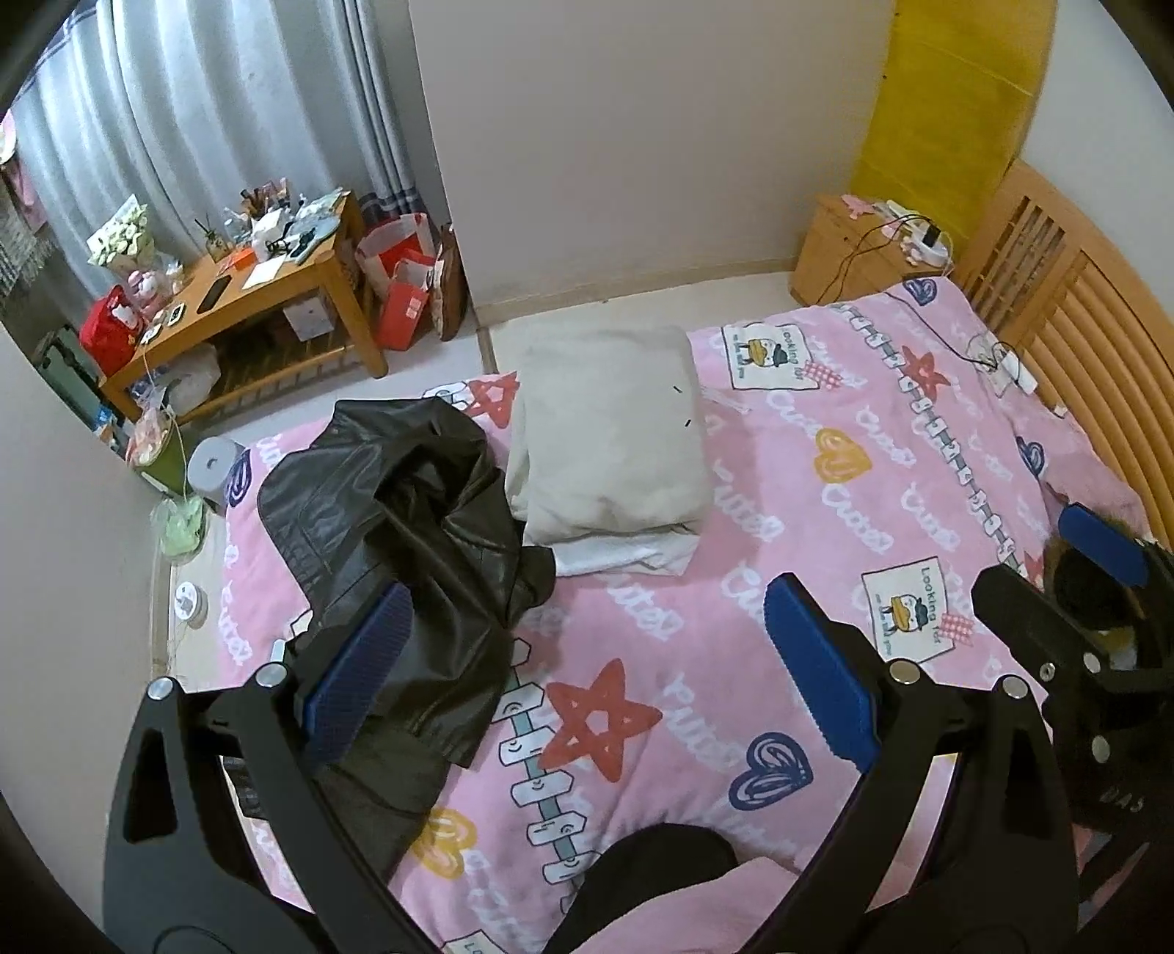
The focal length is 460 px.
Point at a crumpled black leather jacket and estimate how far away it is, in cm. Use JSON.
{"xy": [412, 529], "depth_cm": 50.8}
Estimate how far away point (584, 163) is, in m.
1.144
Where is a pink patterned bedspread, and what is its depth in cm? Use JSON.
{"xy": [734, 557], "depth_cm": 64.2}
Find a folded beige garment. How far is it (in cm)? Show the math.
Position in the image: (608, 434)
Edges: (509, 453), (705, 450)
Size in the image = √((705 - 509)² + (453 - 450)²) = 196 px
Physical size ≈ 26.2 cm
Distance = focal length · physical size / size in the image = 460 · 26.2 / 196 = 61.5 cm
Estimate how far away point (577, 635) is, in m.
0.579
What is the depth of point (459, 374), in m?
1.438
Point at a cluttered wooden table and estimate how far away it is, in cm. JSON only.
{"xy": [293, 287], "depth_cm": 105.7}
